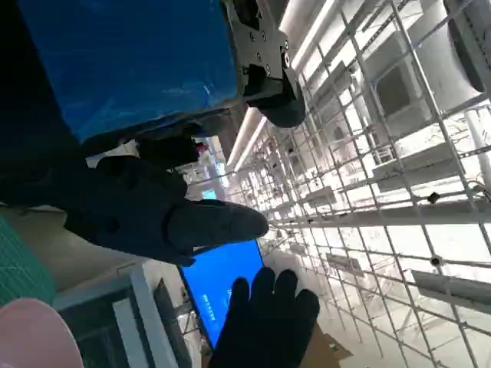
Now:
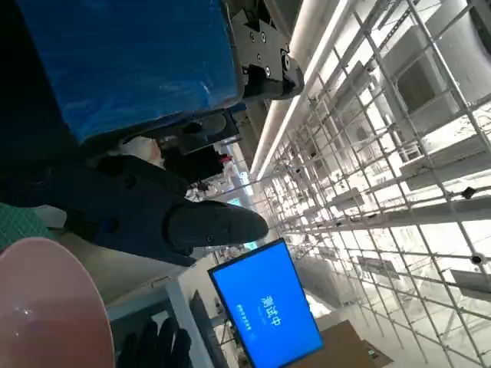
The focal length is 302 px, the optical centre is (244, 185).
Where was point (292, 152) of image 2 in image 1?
[270, 146]
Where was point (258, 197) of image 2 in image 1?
[233, 189]
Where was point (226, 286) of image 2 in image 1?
[193, 276]
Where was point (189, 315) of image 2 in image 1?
[152, 304]
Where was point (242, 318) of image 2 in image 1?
[206, 309]
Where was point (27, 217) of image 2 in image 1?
out of view
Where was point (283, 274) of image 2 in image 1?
[251, 267]
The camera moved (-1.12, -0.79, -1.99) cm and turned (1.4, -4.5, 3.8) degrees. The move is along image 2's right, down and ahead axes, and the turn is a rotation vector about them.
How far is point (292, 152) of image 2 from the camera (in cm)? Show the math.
Match in image 1: (270, 146)
Lens distortion: small
Without the rotation = (270, 146) rotated by (-1.4, 4.5, -3.8) degrees = (292, 151)
Shift in y = 151 - 152 = -1 px, too small to triangulate
Estimated depth: about 619.0 cm
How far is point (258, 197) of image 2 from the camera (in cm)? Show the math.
Match in image 1: (233, 189)
Lens distortion: small
Without the rotation = (233, 189) rotated by (-1.4, 4.5, -3.8) degrees = (257, 196)
Shift in x = 257 - 258 = -1 px, too small to triangulate
Estimated depth: about 594.5 cm
